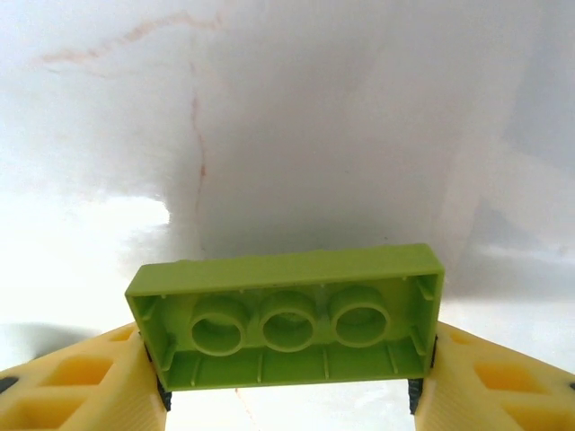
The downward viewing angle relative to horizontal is 64°.
